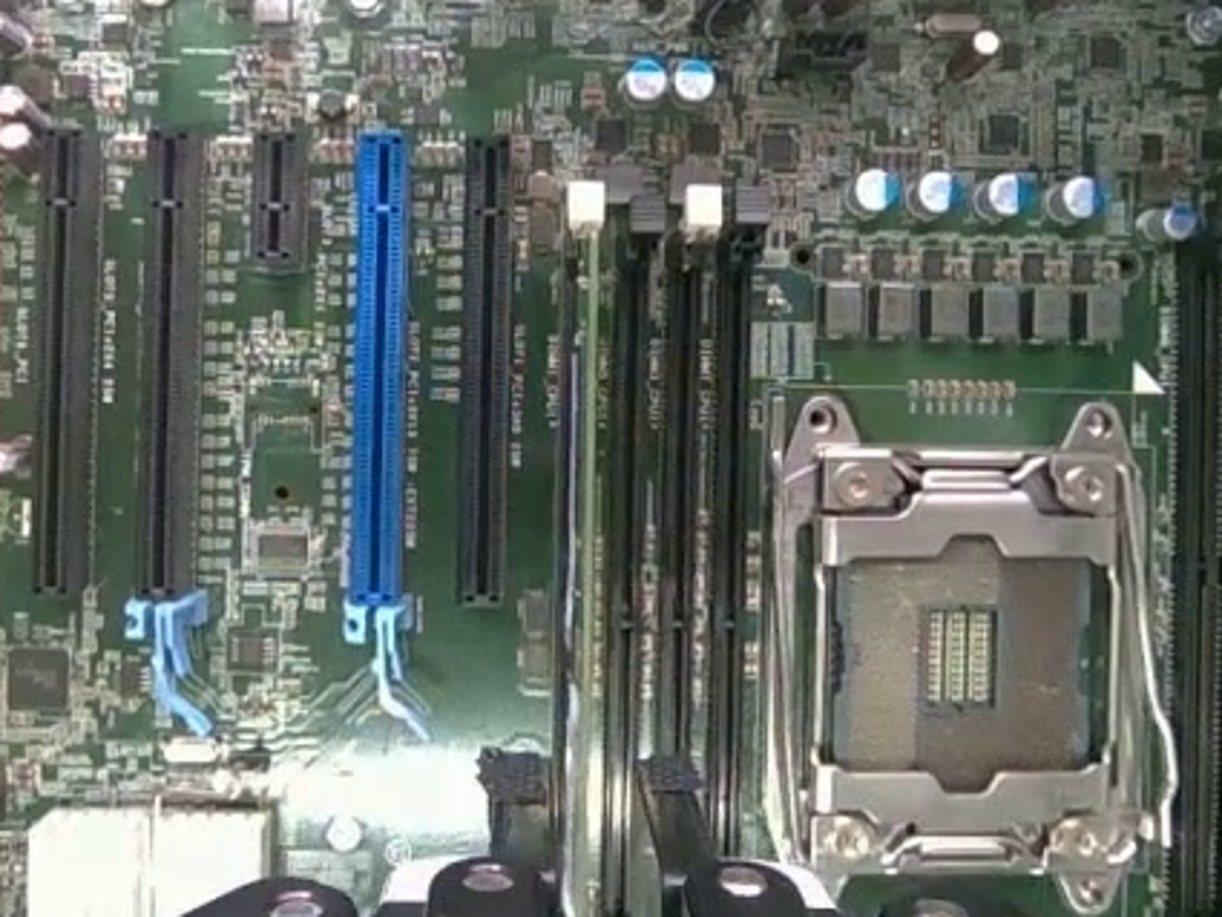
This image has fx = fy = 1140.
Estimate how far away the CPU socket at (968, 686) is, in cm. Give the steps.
Actual span ≈ 8.3 cm
Opposite edges: (965, 869), (974, 450)
Apparent span = √((974 - 965)² + (869 - 450)²) = 419 px
Depth = focal length × actual span / apparent span = 1140 × 8.3 / 419 = 22.6 cm
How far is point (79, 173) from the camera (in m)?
0.219
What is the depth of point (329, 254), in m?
0.227
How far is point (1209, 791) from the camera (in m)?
0.227
